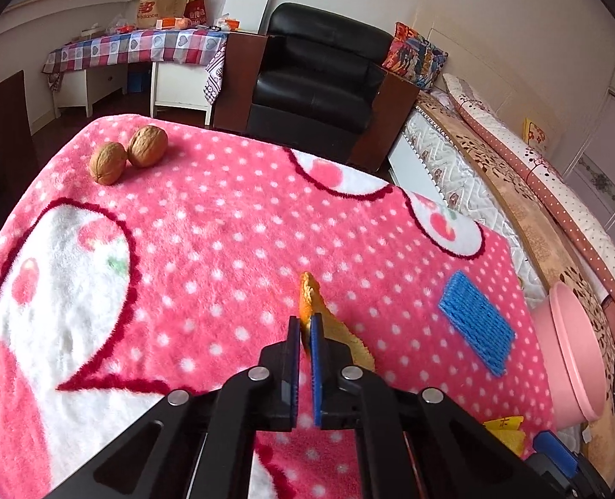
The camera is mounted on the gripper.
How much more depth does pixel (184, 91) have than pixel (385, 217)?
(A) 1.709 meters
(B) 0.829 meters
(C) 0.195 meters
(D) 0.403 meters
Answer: B
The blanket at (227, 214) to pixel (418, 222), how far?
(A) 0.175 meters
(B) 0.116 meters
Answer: A
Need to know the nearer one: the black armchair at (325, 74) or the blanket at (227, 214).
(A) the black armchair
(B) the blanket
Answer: B
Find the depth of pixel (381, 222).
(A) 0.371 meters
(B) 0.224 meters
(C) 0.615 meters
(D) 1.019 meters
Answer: B
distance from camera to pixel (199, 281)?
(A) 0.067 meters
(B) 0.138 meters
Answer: B
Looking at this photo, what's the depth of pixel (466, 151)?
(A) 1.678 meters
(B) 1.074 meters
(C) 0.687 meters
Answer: C
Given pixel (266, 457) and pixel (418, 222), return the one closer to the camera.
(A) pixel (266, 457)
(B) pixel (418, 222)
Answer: A
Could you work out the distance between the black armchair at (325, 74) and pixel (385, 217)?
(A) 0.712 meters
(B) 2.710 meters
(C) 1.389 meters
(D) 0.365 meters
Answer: C
